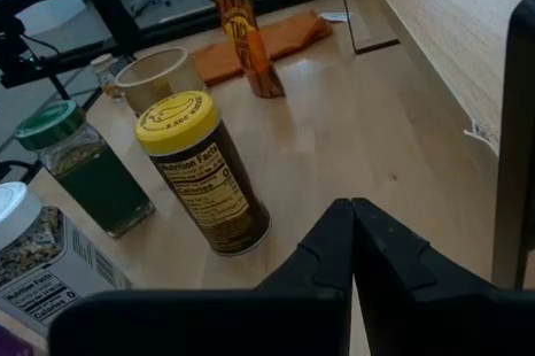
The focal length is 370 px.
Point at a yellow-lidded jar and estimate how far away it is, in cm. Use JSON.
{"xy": [193, 172], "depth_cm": 21.9}
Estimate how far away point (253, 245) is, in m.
0.265
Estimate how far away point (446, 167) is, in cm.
27.9
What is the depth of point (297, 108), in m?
0.397
